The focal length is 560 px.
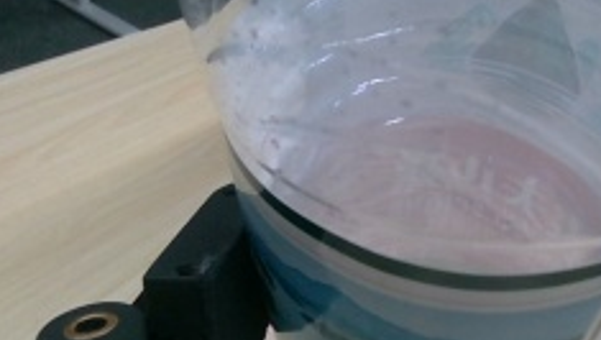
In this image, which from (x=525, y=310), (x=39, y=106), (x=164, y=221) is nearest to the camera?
(x=525, y=310)

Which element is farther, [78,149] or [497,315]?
[78,149]

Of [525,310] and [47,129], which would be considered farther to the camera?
[47,129]

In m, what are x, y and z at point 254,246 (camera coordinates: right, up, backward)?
(-0.006, -0.011, -0.079)

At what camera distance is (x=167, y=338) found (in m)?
0.075

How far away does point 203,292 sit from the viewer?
72mm

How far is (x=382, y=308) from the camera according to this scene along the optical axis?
0.205ft

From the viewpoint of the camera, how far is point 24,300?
11.53 inches

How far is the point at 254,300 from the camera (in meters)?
0.086

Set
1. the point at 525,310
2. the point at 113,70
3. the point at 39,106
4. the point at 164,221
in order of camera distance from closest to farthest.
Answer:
the point at 525,310, the point at 164,221, the point at 39,106, the point at 113,70

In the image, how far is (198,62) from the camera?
0.492 metres

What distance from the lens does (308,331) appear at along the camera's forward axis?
75mm

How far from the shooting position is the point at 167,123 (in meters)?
0.419

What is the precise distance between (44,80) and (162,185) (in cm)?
16.0

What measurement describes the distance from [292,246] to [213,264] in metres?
0.013

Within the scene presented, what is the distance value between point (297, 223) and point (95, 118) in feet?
1.267

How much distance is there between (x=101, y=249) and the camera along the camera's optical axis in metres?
0.321

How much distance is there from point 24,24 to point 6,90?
1.771 meters

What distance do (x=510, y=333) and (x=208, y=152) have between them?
34.4cm

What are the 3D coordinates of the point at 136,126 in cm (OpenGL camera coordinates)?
(-11.2, 3.0, -41.5)

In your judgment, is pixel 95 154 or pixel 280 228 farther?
pixel 95 154

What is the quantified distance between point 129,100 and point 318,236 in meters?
0.404

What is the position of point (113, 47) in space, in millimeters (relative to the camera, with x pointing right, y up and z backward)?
(-156, 105, -507)
